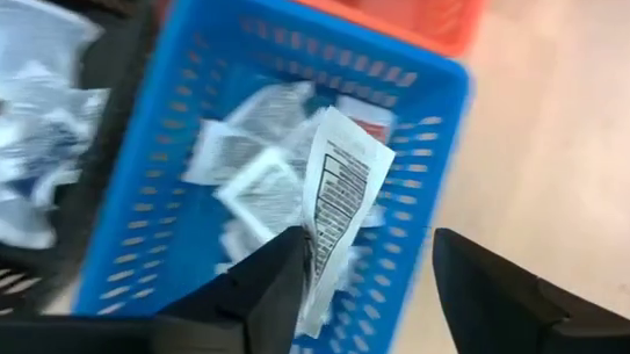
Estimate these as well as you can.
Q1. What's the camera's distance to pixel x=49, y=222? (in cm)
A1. 17.6

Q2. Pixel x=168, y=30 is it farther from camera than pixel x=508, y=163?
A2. no

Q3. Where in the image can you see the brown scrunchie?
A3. no brown scrunchie in view

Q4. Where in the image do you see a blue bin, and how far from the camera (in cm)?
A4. x=167, y=210, 17.0 cm

